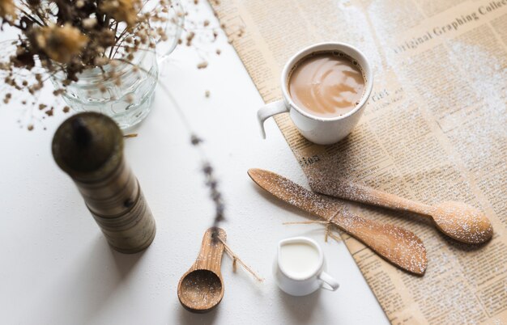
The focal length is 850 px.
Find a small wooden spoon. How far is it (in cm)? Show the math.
Pixel: (440, 213)
Opposite edges: (311, 181), (492, 231)
Span in the image = sqrt((492 - 311)**2 + (231 - 181)**2) = 188 px
Real span ~ 17.0 cm
Depth = focal length * real span / span in the image = 850 * 17.0 / 188 = 76.9 cm
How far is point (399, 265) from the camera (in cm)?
75.2
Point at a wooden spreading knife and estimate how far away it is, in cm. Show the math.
Pixel: (350, 221)
Opposite edges: (249, 170), (426, 262)
Span in the image = sqrt((426 - 249)**2 + (262 - 170)**2) = 199 px
Real span ~ 18.0 cm
Depth = focal length * real span / span in the image = 850 * 18.0 / 199 = 76.9 cm
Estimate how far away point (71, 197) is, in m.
0.790
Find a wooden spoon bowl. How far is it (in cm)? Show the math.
Pixel: (204, 276)
Opposite edges: (193, 312), (218, 228)
Span in the image = sqrt((218 - 193)**2 + (312 - 228)**2) = 88 px
Real span ~ 7.7 cm
Depth = focal length * real span / span in the image = 850 * 7.7 / 88 = 74.4 cm
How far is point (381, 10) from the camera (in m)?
0.863
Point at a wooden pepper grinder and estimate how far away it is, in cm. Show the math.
Pixel: (104, 179)
Opposite edges: (72, 117), (140, 250)
Span in the image = sqrt((140 - 72)**2 + (250 - 117)**2) = 149 px
Real span ~ 11.2 cm
Depth = focal length * real span / span in the image = 850 * 11.2 / 149 = 63.9 cm
